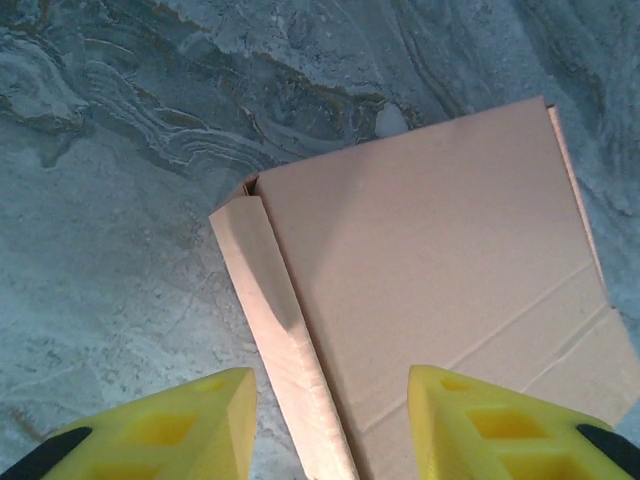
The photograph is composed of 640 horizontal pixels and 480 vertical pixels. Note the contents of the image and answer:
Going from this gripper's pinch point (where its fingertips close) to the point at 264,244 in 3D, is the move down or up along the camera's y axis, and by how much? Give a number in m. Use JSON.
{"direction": "up", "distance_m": 0.034}

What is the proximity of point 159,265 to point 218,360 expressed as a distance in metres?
0.04

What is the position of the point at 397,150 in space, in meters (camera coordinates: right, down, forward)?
(0.023, -0.029, 0.125)

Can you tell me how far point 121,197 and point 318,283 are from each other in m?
0.07

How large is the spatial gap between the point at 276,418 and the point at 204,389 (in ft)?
0.24

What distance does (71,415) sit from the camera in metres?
0.11

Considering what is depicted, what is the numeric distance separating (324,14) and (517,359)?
0.524 feet

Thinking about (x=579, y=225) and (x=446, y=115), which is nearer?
(x=579, y=225)

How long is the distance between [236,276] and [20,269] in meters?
0.06

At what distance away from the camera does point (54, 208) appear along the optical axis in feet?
0.37

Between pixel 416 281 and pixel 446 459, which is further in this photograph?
pixel 416 281

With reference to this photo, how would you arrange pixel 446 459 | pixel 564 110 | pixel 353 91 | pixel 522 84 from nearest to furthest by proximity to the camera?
1. pixel 446 459
2. pixel 353 91
3. pixel 522 84
4. pixel 564 110

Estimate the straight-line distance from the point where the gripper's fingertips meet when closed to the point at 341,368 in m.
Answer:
0.01

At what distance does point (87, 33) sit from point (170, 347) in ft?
0.34

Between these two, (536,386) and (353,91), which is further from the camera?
(353,91)

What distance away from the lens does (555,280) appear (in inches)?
6.24

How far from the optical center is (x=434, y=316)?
0.12 meters

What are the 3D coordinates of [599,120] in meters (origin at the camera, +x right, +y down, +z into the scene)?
(0.196, -0.086, 0.277)

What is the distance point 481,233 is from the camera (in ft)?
0.46

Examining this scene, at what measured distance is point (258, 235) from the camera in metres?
0.10

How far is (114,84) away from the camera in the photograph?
0.12 metres

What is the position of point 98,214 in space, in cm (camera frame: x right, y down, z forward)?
(-6.9, -0.8, 11.9)

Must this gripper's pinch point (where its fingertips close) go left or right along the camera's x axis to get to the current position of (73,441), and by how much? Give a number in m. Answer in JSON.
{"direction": "left", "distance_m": 0.040}

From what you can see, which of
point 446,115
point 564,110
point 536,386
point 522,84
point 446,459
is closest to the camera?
point 446,459

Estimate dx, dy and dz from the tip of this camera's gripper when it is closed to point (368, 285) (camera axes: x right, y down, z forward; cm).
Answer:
(1.1, -2.2, 2.2)

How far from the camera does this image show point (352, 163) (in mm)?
117

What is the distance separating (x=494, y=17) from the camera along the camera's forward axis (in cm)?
22.8
